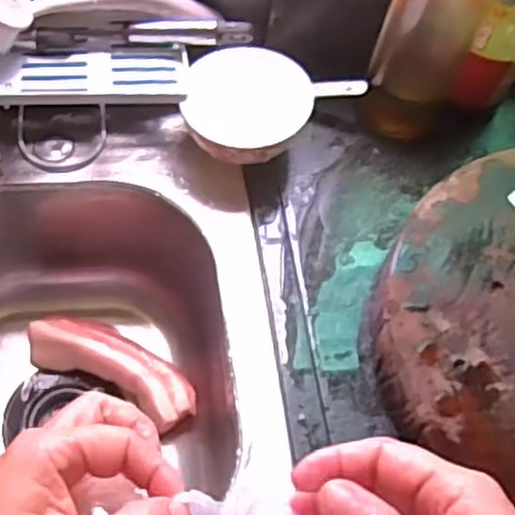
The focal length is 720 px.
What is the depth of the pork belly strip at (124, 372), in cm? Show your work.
Edge pixels: (30, 324), (196, 411)
True size: about 16.9 cm
Size in the image = sqrt((196 - 30)^2 + (411 - 324)^2) = 187 px
Distance = focal length * true size / size in the image = 720 * 16.9 / 187 = 65.1 cm
